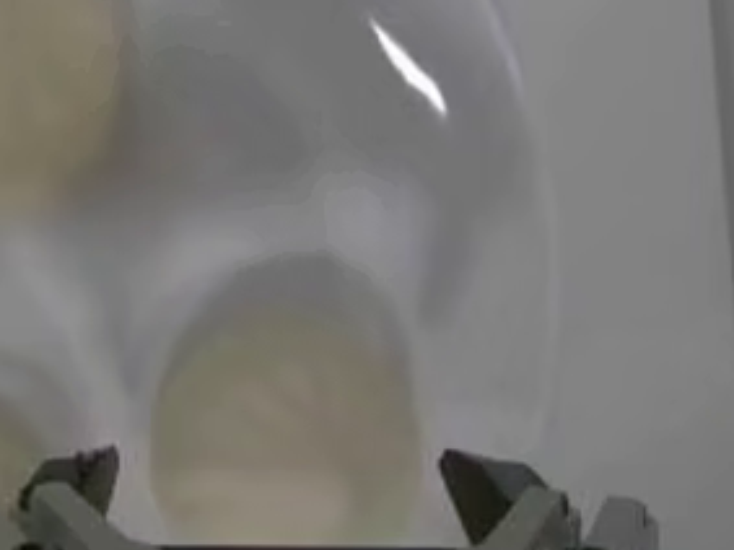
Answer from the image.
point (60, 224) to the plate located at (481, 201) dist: 133mm
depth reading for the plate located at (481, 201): 284mm
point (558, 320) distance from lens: 301mm
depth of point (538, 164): 294mm
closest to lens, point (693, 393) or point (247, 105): point (247, 105)
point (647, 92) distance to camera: 313mm
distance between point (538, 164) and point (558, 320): 53mm
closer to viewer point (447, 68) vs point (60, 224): point (60, 224)
